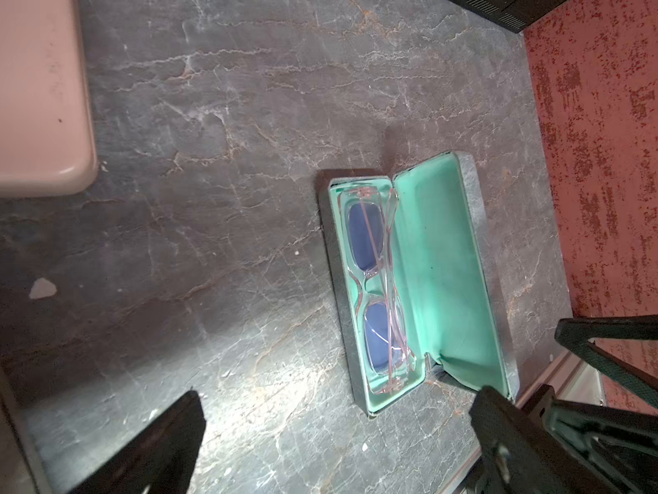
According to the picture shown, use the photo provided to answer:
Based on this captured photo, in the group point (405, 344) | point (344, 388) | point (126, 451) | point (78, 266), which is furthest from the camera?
point (405, 344)

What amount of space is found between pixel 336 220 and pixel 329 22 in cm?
15.8

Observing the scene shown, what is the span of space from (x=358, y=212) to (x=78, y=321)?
17.5 centimetres

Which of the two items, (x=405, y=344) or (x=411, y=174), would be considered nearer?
(x=411, y=174)

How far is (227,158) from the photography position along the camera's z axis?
17.7 centimetres

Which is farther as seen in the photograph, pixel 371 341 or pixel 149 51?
pixel 371 341

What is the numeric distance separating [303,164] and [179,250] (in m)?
0.099

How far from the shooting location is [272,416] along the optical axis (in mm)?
178

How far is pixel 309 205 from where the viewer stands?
206 millimetres

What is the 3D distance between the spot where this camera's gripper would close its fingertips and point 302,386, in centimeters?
10.5

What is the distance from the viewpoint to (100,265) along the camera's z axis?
0.462ft

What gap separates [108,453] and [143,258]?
0.087 meters

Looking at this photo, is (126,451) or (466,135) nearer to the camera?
(126,451)

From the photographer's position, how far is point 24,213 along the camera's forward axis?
0.422 feet

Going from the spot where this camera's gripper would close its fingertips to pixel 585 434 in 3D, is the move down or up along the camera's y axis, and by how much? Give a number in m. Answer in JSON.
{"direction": "down", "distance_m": 0.025}

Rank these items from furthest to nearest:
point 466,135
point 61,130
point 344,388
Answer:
1. point 466,135
2. point 344,388
3. point 61,130

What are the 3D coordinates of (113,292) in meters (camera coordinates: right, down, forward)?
(-0.107, 0.021, 0.143)

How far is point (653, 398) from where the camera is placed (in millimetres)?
148

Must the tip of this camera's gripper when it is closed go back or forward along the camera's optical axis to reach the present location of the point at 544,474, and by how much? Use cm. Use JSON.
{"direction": "back", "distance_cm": 3.3}

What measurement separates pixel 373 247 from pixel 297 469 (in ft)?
0.508

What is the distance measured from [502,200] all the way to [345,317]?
28.4 cm

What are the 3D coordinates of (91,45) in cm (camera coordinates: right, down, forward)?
(-12.1, -9.6, 14.6)

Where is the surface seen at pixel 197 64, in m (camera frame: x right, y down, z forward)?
(-0.080, -0.105, 0.172)

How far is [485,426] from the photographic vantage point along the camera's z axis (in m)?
0.087

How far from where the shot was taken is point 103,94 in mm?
147

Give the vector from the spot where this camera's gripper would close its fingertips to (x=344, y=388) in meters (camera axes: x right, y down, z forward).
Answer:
(0.008, 0.049, 0.112)

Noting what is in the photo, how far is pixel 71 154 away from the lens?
115 millimetres
